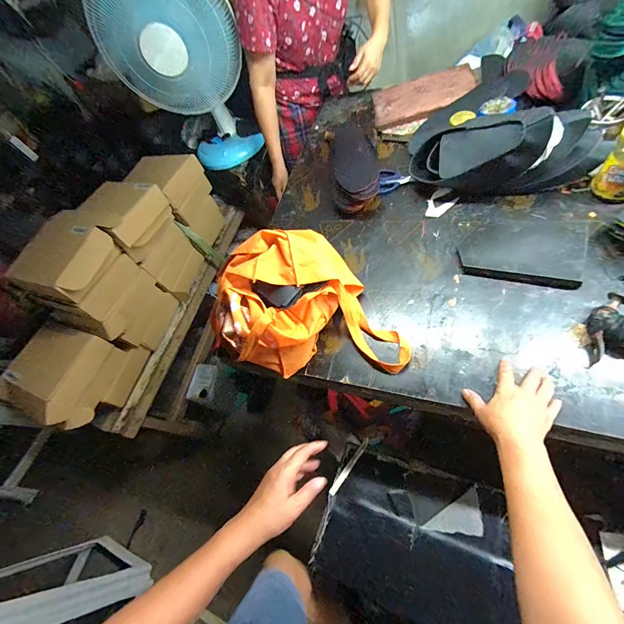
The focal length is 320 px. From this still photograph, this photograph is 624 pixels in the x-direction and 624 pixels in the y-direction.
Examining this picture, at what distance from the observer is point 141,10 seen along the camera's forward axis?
88.0 cm

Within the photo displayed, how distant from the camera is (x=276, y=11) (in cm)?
85.3

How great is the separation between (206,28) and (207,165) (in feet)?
1.284

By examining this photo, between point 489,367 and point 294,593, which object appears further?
point 294,593

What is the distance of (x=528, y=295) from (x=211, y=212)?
1126mm

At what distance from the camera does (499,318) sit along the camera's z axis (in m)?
0.588

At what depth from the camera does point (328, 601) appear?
0.677 metres

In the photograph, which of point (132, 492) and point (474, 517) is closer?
point (474, 517)

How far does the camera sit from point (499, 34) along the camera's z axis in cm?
114.5

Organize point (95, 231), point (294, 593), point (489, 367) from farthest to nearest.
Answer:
point (95, 231) → point (294, 593) → point (489, 367)

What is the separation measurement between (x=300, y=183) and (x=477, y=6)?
99.9 centimetres

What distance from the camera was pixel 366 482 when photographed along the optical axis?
717mm

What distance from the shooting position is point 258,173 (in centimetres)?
131.6

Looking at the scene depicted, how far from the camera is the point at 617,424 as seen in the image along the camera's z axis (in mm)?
463

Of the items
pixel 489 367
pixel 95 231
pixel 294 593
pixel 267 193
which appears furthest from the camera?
pixel 267 193

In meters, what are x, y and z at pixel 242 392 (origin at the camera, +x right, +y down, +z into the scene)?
(-0.322, 0.374, 1.478)

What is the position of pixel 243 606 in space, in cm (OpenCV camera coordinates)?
(-12.5, 53.5, 57.8)

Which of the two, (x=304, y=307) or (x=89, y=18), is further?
(x=89, y=18)

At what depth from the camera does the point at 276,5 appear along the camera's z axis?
2.766 ft

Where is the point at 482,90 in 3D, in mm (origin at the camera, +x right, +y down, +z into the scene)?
(434, -566, 811)

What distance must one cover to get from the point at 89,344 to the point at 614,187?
51.15 inches

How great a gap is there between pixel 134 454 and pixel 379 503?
51.73 inches

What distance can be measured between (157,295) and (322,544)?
88.4 centimetres
